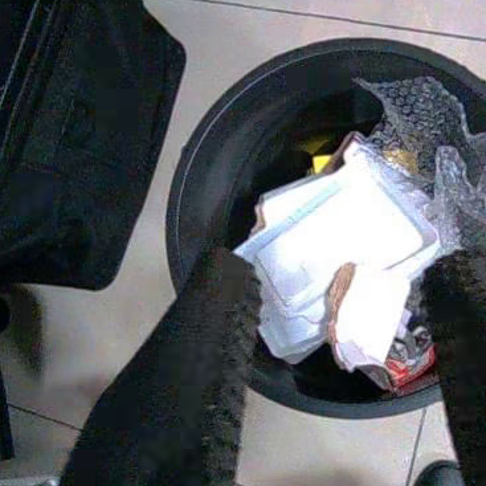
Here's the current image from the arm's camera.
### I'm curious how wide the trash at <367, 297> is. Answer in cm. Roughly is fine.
My estimate is 5 centimeters.

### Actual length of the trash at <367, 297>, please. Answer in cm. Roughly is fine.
It comes to about 7 centimeters.

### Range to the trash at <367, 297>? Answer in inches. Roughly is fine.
It's roughly 15 inches from the lens.

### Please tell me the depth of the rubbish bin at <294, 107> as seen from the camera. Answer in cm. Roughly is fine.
43 centimeters from the camera.

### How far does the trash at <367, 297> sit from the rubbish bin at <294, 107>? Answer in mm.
Straight line: 164 millimeters.

